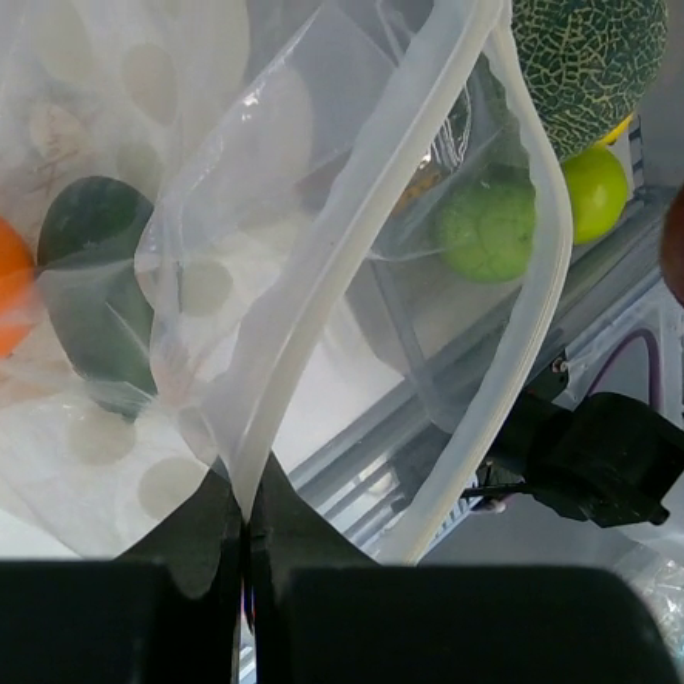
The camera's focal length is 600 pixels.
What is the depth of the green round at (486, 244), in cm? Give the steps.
Real size ≈ 6.6 cm
Endpoints: (486, 181), (486, 281)
Apparent size = 281 - 181 = 100 px
Depth = focal length × real size / apparent size = 600 × 6.6 / 100 = 39.6 cm
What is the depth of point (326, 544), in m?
0.09
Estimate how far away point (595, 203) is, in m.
0.40
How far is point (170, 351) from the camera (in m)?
0.32
